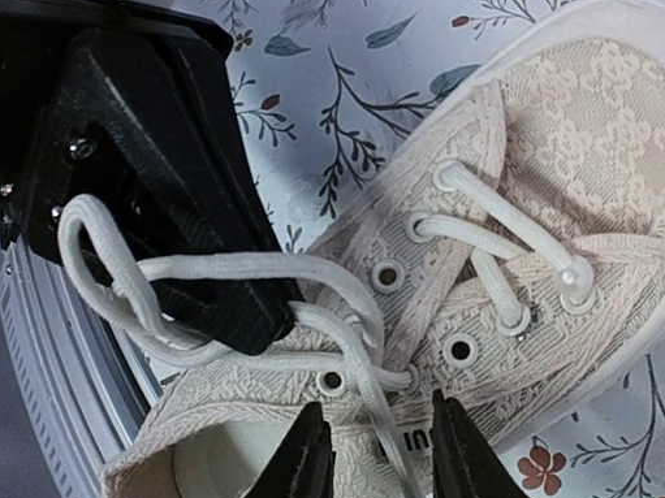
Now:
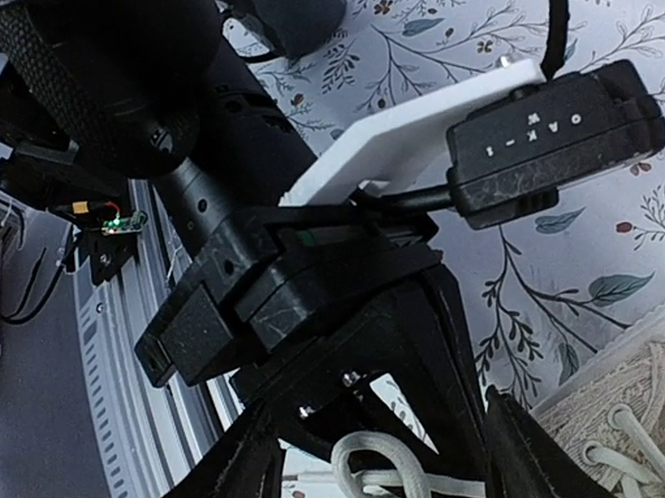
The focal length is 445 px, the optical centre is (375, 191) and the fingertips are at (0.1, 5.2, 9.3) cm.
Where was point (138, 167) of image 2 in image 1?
out of view
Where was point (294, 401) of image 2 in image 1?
[44, 199]
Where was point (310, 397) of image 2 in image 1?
[52, 186]
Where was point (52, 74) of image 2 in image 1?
out of view
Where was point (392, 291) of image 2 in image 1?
[97, 31]
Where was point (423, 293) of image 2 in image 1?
[150, 45]
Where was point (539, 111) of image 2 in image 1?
out of view
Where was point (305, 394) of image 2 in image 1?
[48, 185]
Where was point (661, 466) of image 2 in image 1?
[519, 227]
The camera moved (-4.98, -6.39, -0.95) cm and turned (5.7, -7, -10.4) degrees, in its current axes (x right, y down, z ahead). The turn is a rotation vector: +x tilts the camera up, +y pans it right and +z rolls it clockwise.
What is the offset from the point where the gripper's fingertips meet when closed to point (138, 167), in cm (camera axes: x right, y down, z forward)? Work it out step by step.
In image 1: out of view, so can't triangulate
Depth by eye ~ 12.5 cm
Right of the camera ~ -7.4 cm
Down from the camera ~ -0.8 cm
From the fingertips = (right, down, depth) - fingertips = (-7.4, -0.8, 12.5) - (0.1, 5.2, 9.3) = (-7.5, -6.0, 3.2) cm
Between the fingers? no
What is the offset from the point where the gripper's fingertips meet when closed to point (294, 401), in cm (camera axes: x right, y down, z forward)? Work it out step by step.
In image 1: (44, 199)
Lens distortion: too large to triangulate
Depth by eye ~ 11.4 cm
Right of the camera ~ -2.3 cm
Down from the camera ~ 5.9 cm
From the fingertips = (right, down, depth) - fingertips = (-2.3, 5.9, 11.4) - (0.1, 5.2, 9.3) = (-2.4, 0.7, 2.1) cm
Between the fingers? no
